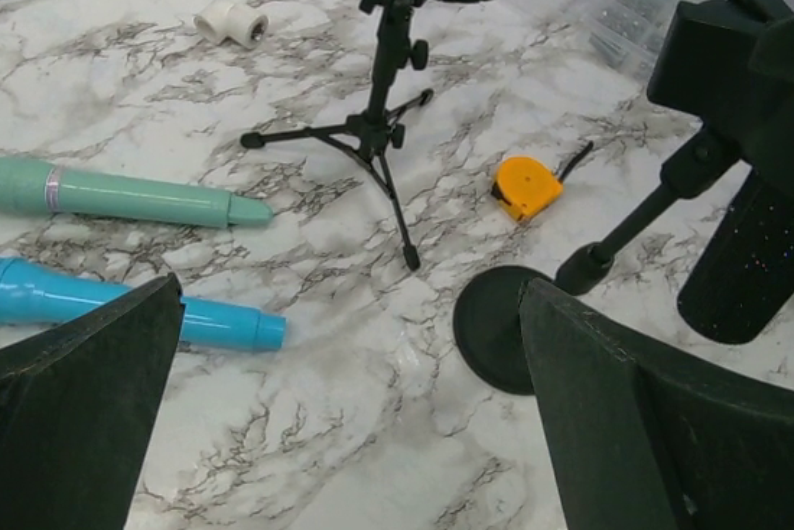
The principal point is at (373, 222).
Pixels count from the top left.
Relative to the gripper's fingertips, what are the x, y and z of the orange tape measure? Camera axes x forward, y right, z down; units cm.
Answer: 37.9, 15.3, -5.6
